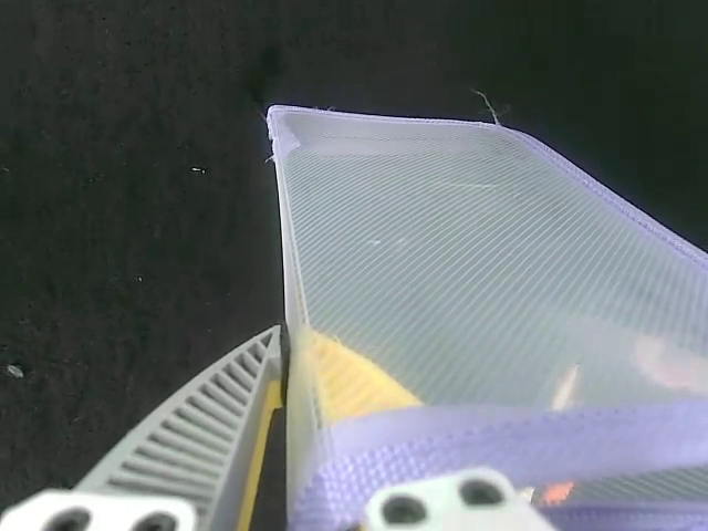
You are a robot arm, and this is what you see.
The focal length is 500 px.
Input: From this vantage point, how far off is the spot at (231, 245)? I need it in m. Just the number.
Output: 0.252
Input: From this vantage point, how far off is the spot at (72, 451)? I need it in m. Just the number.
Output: 0.253
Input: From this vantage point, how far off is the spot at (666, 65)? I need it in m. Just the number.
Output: 0.261
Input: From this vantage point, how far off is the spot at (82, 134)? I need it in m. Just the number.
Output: 0.239
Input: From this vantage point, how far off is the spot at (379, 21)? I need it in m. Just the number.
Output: 0.243
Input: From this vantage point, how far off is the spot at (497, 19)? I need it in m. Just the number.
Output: 0.249
